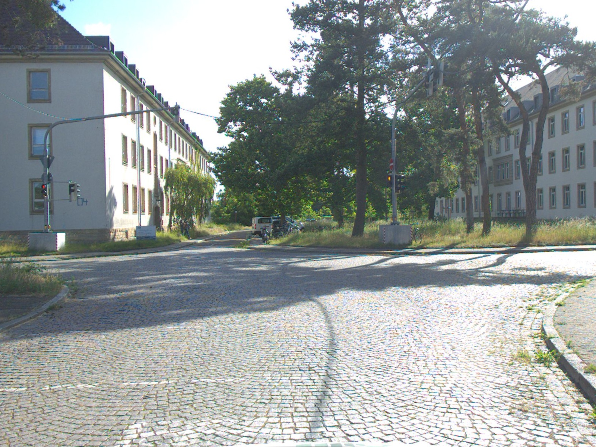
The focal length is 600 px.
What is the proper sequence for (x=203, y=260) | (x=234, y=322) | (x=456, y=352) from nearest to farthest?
(x=456, y=352) < (x=234, y=322) < (x=203, y=260)

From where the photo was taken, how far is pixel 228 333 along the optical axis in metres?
8.10

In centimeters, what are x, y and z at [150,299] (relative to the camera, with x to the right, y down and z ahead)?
(-291, 143, 1193)

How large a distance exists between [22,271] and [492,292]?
10294mm

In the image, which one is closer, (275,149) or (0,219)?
(0,219)

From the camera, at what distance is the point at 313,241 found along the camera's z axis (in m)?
33.2

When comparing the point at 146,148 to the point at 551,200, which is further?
the point at 551,200

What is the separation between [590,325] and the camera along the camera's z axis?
8044 mm

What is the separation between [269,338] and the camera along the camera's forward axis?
25.2 feet

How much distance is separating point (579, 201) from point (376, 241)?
114ft

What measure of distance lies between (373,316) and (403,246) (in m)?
19.9

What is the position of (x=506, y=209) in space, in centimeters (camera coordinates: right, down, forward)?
(2590, -166, 7432)

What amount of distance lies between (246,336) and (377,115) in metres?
29.0

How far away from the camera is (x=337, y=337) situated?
7730 millimetres

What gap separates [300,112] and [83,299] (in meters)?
24.9

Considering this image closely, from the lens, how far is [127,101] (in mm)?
46211

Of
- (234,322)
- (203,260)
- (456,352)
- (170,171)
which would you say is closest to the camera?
(456,352)

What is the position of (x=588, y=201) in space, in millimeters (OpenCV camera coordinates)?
(26764, -1911, 54777)

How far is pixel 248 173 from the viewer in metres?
49.1

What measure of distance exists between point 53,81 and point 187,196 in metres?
21.4

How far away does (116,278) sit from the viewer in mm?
16677

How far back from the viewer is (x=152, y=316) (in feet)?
32.4

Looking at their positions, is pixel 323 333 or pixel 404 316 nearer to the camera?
pixel 323 333
